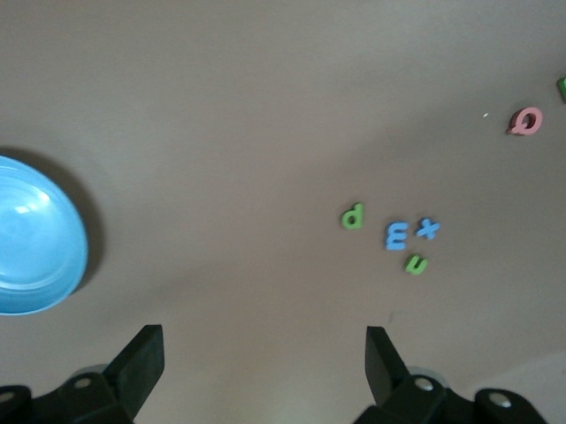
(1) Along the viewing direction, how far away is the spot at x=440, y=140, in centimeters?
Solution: Estimated at 41.8 cm.
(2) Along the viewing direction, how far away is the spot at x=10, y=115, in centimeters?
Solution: Estimated at 37.6 cm.
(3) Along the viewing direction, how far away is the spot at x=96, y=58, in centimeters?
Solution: Estimated at 36.6 cm.
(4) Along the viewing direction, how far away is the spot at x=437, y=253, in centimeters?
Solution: Estimated at 46.2 cm.
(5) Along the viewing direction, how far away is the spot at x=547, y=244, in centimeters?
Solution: Estimated at 47.0 cm.
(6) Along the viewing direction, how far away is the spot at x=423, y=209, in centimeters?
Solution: Estimated at 44.3 cm.
